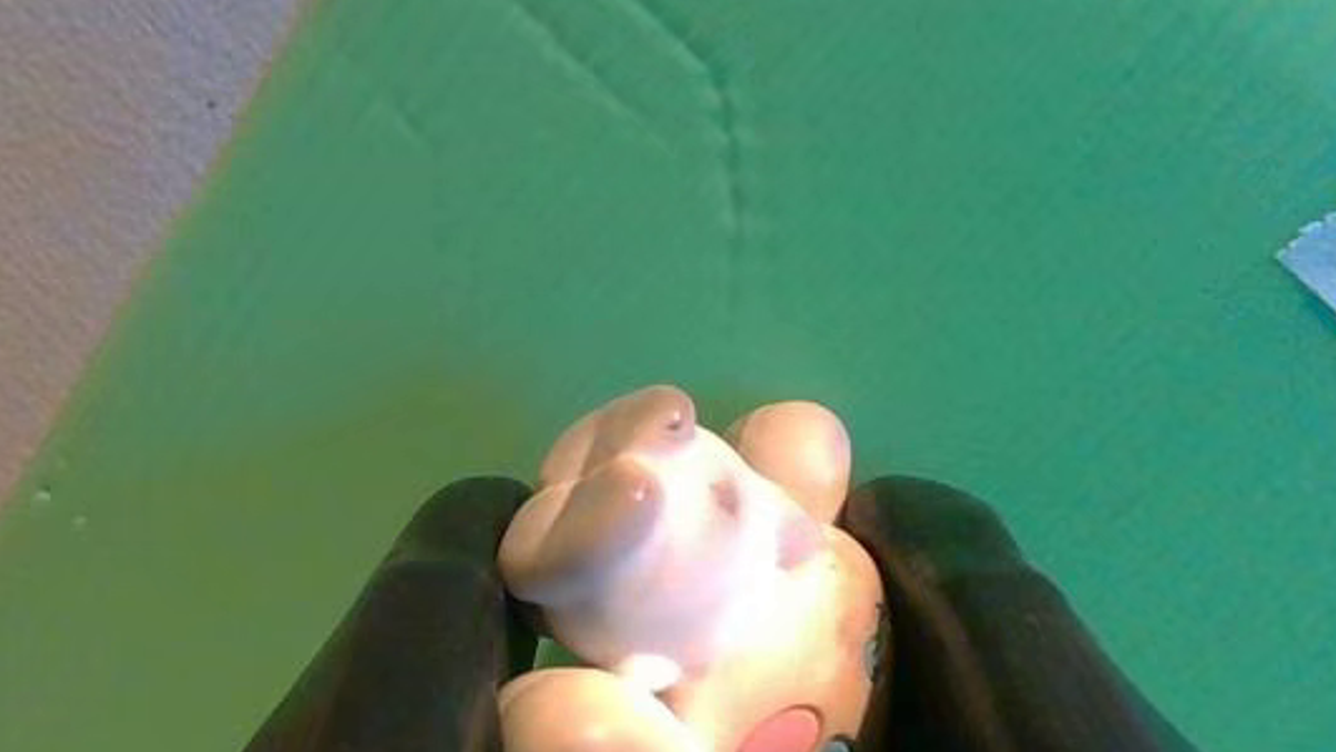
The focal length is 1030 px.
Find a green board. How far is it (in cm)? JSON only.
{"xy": [927, 137], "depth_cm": 9.2}
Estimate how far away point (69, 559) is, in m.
0.13
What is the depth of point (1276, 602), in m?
0.10
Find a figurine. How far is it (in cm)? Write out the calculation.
Position in the image: (680, 554)
Opposite edges: (564, 645), (881, 645)
Size in pixels = 881 − 564 = 317 px
True size ≈ 2.5 cm
Depth = focal length × true size ÷ size in pixels = 1030 × 2.5 ÷ 317 = 8.1 cm
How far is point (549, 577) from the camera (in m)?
0.08
